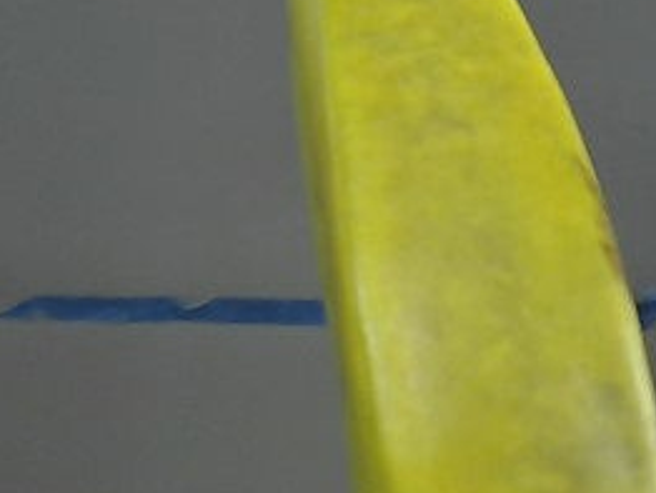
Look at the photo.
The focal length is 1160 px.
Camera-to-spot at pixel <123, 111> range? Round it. Maybe 0.48m.
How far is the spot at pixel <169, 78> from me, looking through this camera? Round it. I'd say 0.47m.
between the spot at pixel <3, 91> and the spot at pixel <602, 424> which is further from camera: The spot at pixel <3, 91> is further away.
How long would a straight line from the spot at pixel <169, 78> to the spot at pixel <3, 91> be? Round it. That's roughly 0.08m.
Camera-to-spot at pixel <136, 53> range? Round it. Roughly 0.48m.
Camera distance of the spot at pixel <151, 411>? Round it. Around 0.46m.
